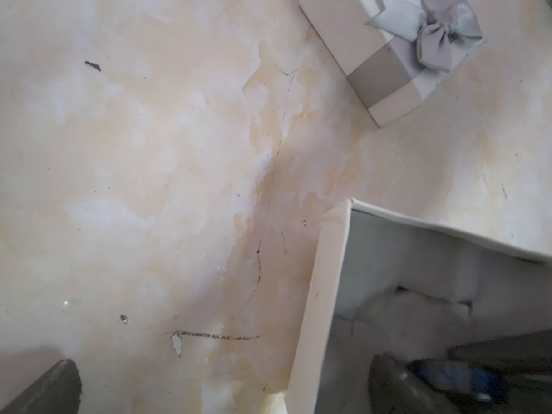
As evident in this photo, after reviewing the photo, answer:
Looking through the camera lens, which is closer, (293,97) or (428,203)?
(293,97)

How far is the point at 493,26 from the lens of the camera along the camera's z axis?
0.25 metres

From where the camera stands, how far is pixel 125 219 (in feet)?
0.34

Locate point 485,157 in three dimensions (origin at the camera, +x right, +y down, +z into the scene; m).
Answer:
(0.127, -0.029, 0.217)

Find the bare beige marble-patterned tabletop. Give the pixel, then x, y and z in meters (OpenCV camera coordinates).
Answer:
(17, 157), at (-0.088, -0.016, 0.090)

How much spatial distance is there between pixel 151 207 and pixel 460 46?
6.83 inches

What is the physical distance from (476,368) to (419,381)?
16 millimetres

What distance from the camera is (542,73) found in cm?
26.9

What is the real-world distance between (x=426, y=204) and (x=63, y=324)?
18.0 cm

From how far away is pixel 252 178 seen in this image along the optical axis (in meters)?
0.13

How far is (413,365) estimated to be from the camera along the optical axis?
10.1 centimetres

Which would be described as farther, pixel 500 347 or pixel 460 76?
pixel 460 76

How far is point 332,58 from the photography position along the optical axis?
0.17 metres

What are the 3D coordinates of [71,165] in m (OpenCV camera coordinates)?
(-0.074, -0.014, 0.098)

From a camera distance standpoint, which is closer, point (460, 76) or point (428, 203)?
point (428, 203)

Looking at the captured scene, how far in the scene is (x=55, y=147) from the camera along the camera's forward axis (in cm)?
9.6

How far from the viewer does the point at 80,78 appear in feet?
0.34

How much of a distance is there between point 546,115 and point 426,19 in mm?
156
